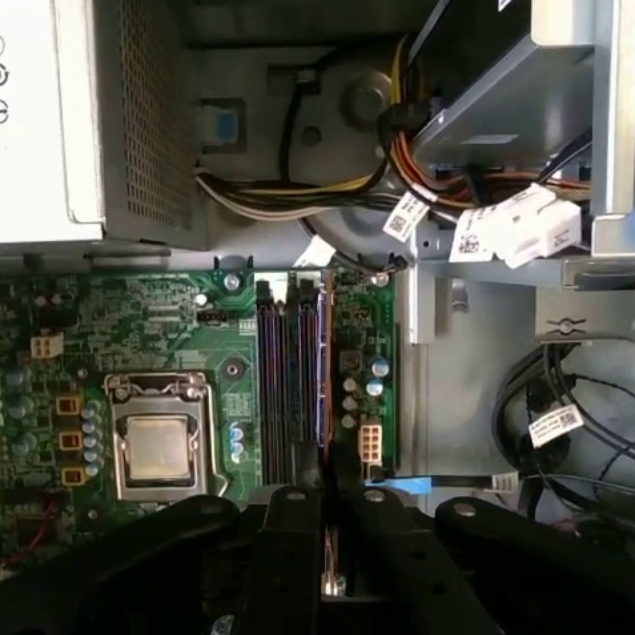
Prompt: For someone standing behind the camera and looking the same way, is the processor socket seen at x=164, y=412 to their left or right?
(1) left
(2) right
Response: 1

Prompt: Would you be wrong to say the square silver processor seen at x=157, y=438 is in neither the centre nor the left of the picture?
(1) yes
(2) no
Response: 1

